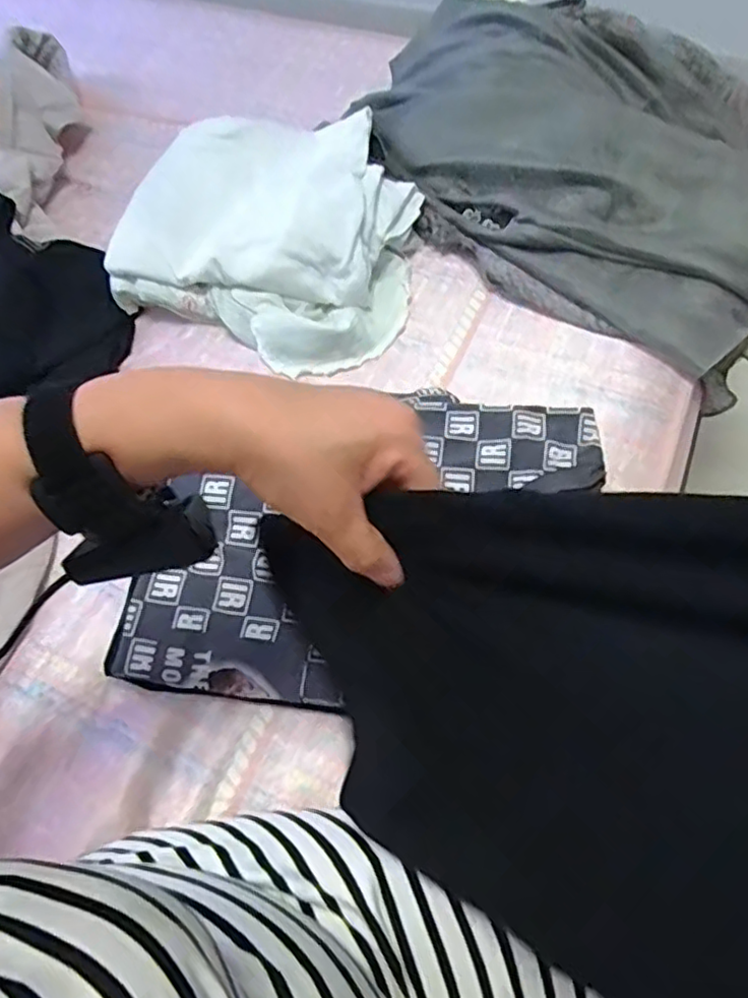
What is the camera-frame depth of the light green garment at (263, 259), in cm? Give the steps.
Opposite edges: (104, 263), (409, 265)
Physical span across the view ≈ 33.5 cm
Apparent span = √((409 − 104)² + (265 − 263)²) = 305 px
Focal length ≈ 660 px
Depth = focal length × physical span ÷ apparent span = 660 × 33.5 ÷ 305 = 72.5 cm
